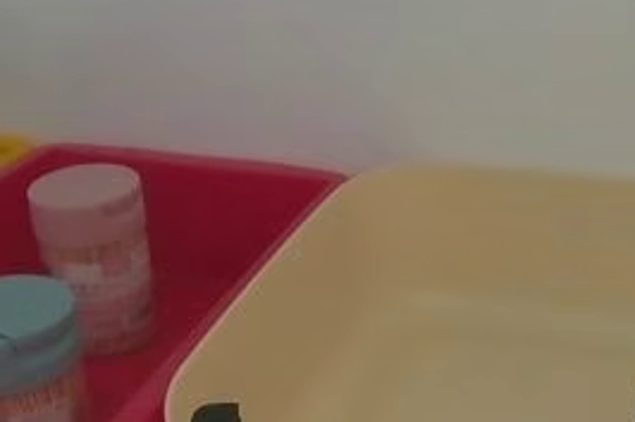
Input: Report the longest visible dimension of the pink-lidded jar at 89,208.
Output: approx. 87 mm
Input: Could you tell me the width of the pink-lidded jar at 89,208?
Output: approx. 45 mm
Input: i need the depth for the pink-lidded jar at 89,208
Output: approx. 404 mm
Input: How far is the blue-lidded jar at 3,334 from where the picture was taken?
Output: approx. 307 mm
